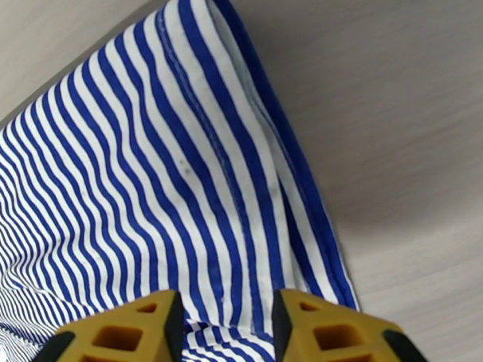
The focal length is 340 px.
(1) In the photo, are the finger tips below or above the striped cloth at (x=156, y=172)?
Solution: The finger tips appear below the striped cloth at (x=156, y=172) in the photo.
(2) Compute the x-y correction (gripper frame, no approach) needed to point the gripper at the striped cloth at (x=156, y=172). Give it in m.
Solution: It's 0.030 meters left and 0.021 meters up in the gripper's frame.
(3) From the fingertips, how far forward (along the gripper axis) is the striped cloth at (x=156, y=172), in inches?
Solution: 1.6 inches more.
